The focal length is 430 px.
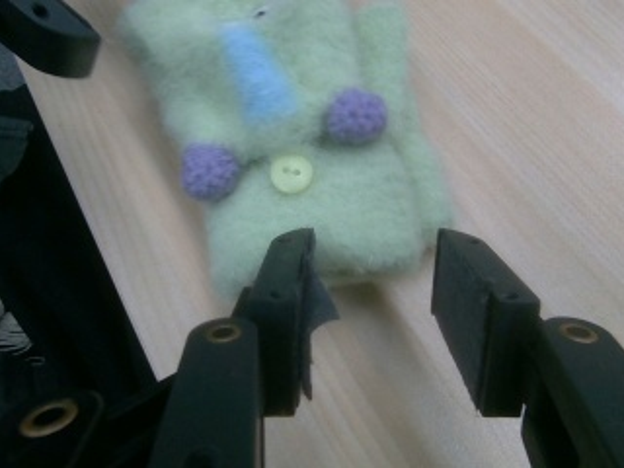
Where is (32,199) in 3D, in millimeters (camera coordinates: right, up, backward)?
(-163, 20, -255)

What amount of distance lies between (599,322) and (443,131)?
8.4 centimetres

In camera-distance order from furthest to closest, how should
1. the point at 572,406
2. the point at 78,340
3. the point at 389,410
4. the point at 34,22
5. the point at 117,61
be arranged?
the point at 78,340, the point at 117,61, the point at 389,410, the point at 34,22, the point at 572,406

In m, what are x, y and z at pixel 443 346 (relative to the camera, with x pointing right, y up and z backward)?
(0.041, -0.035, -0.129)

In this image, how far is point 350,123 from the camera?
0.122 meters

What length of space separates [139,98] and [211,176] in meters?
0.079

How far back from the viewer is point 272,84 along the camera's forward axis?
127 mm

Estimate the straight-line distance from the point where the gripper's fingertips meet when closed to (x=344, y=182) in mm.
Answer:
23

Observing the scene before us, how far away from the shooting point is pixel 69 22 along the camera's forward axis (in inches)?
4.02

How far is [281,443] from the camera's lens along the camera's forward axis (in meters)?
0.123

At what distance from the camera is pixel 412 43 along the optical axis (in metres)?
0.175

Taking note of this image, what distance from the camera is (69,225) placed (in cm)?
25.0

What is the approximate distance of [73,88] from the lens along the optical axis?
18.1 centimetres

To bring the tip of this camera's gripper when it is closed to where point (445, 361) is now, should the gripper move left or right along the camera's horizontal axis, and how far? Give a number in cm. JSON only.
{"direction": "right", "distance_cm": 2.6}

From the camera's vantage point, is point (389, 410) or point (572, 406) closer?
point (572, 406)

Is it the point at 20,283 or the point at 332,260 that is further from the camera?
the point at 20,283

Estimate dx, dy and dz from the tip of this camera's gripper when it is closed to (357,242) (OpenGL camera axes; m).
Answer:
(-0.005, 0.005, 0.018)

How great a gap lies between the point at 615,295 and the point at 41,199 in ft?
0.940

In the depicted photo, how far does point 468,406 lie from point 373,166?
75mm

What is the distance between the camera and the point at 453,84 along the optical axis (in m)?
0.166

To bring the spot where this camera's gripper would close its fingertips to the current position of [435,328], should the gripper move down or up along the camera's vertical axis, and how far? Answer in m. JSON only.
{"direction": "down", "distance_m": 0.023}

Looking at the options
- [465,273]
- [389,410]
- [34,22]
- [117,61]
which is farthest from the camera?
[117,61]

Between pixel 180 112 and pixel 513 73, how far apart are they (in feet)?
0.423

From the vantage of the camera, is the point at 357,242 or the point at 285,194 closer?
the point at 357,242

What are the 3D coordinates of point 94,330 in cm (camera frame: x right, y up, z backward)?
(-11.6, -5.2, -23.2)

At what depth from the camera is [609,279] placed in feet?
0.432

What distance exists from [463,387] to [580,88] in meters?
0.125
